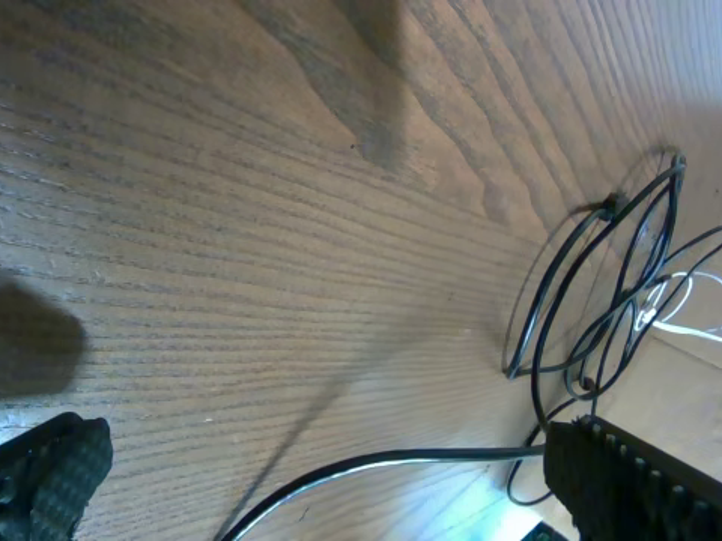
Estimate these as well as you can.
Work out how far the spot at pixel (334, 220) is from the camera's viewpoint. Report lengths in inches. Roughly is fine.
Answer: 5 in
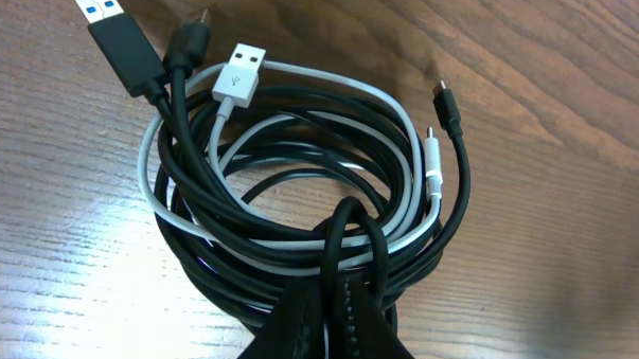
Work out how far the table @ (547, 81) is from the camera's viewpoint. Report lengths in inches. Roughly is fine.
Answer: 8 in
